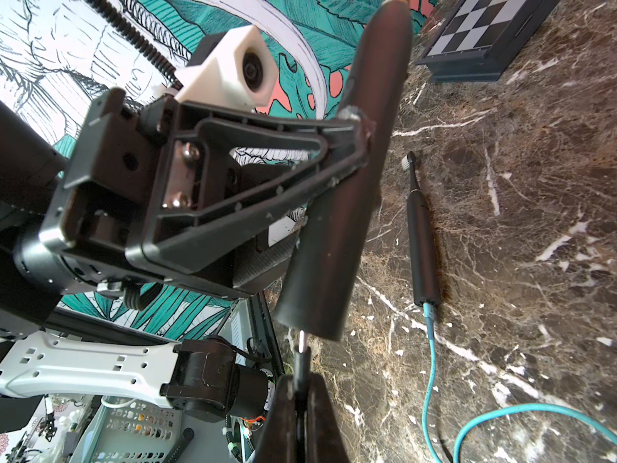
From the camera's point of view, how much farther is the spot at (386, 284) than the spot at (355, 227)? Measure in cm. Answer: 23
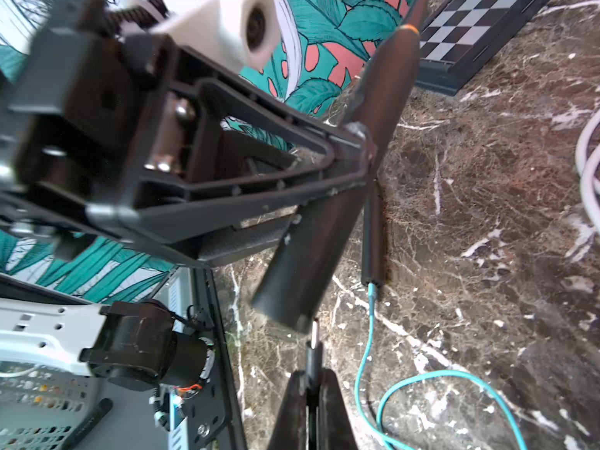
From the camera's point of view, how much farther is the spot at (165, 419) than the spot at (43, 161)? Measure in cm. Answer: 31
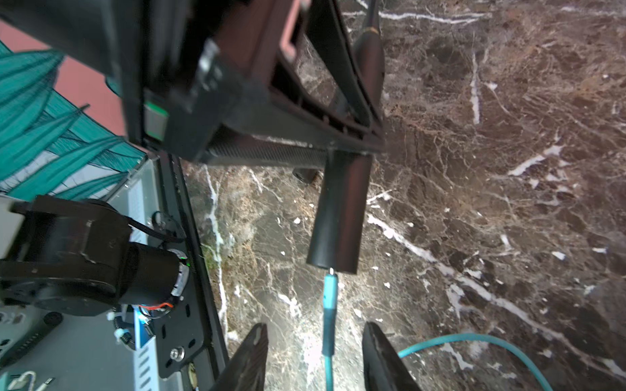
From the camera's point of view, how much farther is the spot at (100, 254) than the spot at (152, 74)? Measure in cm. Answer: 14
